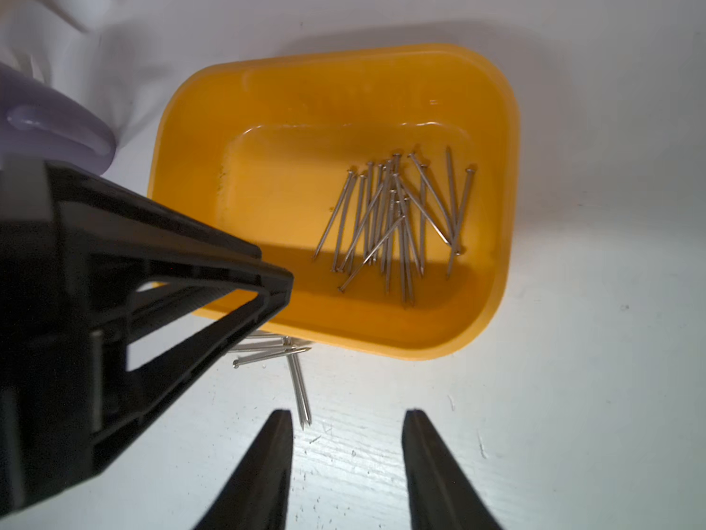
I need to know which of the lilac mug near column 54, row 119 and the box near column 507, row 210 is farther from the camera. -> the lilac mug
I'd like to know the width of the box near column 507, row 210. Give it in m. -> 0.167 m
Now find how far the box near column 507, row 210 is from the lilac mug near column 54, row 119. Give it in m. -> 0.357 m
